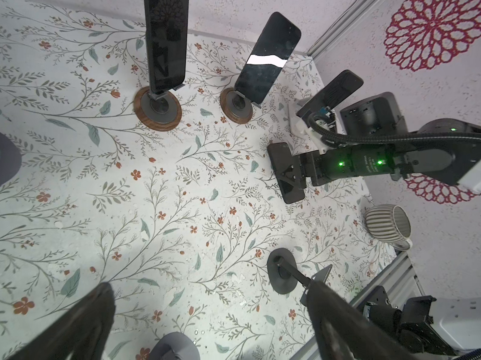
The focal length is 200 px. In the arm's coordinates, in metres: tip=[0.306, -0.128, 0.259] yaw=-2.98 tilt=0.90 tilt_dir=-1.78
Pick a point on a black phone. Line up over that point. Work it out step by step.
Black phone: at (280, 36)
Going straight down, the gripper lands at: (142, 269)
Error right in the image ≈ 0.191 m
Error up in the image ≈ 0.391 m
Image right, in the arm's axes = (cos(yaw), sin(yaw)) = (cos(-2.98), sin(-2.98)) = (-0.987, -0.161)
Image up, in the arm's axes = (-sin(yaw), cos(yaw)) = (0.161, -0.987)
Move = error right × image right + error up × image up = 0.191 × (-0.987, -0.161) + 0.391 × (0.161, -0.987) = (-0.126, -0.417) m
Goal = tip + move = (0.306, -0.128) + (-0.126, -0.417) = (0.180, -0.545) m
Length of the move = √((-0.126)² + (-0.417)²) = 0.436 m
Lined up already (within 0.02 m)? 0.436 ≥ 0.02, so no
